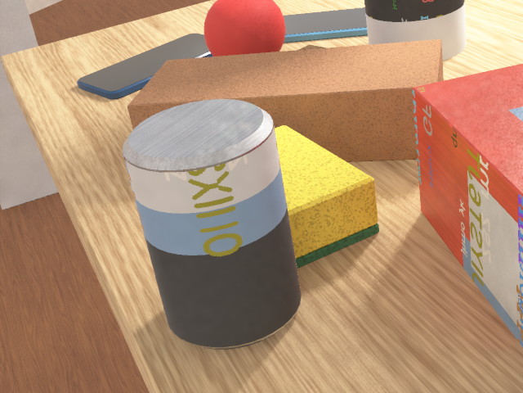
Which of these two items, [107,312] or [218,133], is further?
[107,312]

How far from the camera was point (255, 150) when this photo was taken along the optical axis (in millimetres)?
375

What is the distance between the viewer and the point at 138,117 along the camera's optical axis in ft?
1.962

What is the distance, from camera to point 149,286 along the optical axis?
0.480 metres

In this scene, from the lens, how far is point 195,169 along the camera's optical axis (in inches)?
14.37

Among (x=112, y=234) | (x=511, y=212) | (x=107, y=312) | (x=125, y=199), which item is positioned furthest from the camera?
(x=107, y=312)

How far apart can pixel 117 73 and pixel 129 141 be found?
0.430 meters

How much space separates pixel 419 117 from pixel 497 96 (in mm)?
46

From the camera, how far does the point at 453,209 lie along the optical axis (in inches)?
17.33

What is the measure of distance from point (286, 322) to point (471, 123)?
13.8 centimetres

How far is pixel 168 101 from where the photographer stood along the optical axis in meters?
0.589

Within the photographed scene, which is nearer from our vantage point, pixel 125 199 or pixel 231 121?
pixel 231 121

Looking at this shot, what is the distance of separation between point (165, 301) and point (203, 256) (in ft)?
0.155

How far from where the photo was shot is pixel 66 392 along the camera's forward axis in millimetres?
1720

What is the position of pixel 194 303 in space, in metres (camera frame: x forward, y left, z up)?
(0.403, 0.033, -0.052)

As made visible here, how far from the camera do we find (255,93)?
0.575 meters

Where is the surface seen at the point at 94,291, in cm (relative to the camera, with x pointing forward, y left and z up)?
(204.0, 41.6, -23.7)
